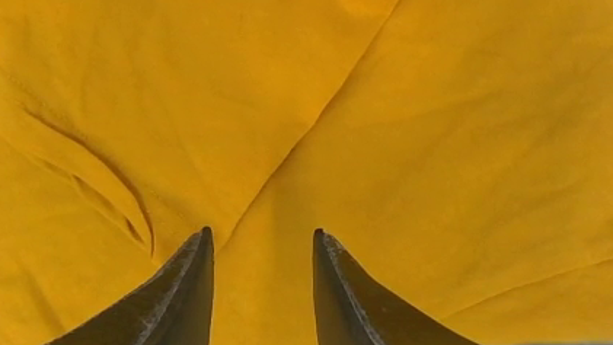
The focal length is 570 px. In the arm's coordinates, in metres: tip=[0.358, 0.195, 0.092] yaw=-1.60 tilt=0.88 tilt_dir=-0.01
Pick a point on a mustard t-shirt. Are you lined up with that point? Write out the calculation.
Mustard t-shirt: at (439, 41)
Where the gripper would land if lowered straight down: (267, 225)
Offset right in the image ≈ 0.066 m
Offset up in the image ≈ 0.071 m
Image right, in the arm's axes = (cos(yaw), sin(yaw)) = (cos(-1.60), sin(-1.60)) = (-0.029, -1.000)
Image up, in the arm's axes = (-sin(yaw), cos(yaw)) = (1.000, -0.029)
Move = offset right × image right + offset up × image up = 0.066 × (-0.029, -1.000) + 0.071 × (1.000, -0.029) = (0.069, -0.068) m
Goal = tip + move = (0.358, 0.195) + (0.069, -0.068) = (0.427, 0.127) m
Length of the move = √(0.069² + (-0.068)²) = 0.097 m
Lined up (within 0.02 m)? 0.097 ≥ 0.02, so no
